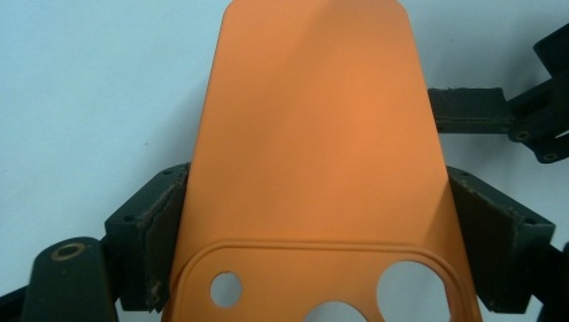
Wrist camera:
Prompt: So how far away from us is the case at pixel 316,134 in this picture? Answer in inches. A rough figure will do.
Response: 3 in from the camera.

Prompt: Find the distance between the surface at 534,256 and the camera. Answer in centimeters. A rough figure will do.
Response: About 6 cm.

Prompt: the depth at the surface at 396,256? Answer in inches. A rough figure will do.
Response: About 3 in.

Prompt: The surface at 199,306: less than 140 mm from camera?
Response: yes

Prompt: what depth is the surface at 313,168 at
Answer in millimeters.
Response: I'd estimate 83 mm.

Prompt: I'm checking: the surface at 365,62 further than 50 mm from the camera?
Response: yes

